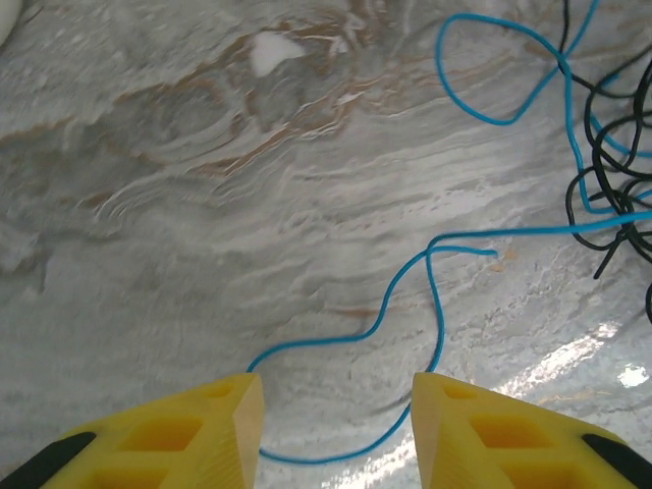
Relative to the camera, point (452, 415) sits at a depth of 70 mm.
In camera coordinates, point (424, 86) has a depth of 164 mm.
Measured from the camera, point (280, 236) is 160 mm away.
Point (239, 329) has a depth from the camera of 157 mm.
From the lens, point (65, 354) is about 157 mm away.
The segment joining point (513, 339) and point (280, 236) has a length of 101 mm.
The depth at point (282, 208) is 161 mm.
